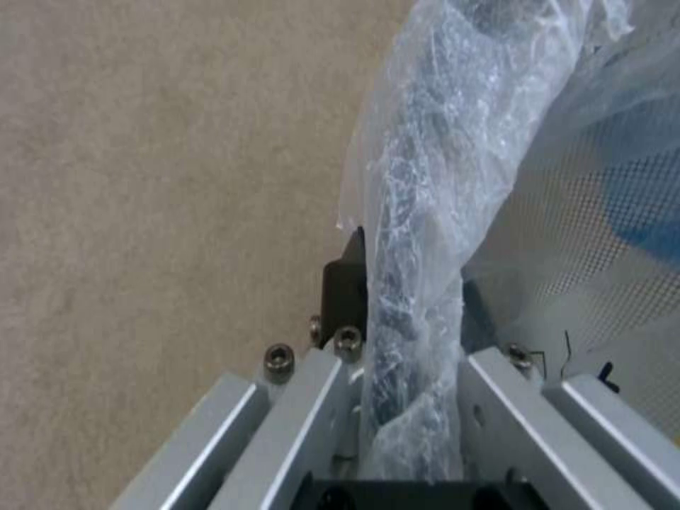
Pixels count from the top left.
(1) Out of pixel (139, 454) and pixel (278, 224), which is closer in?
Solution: Pixel (139, 454)
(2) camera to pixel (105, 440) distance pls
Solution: Around 33.8cm
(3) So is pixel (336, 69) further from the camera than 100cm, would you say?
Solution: No
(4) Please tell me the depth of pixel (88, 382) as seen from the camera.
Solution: Around 34.7cm
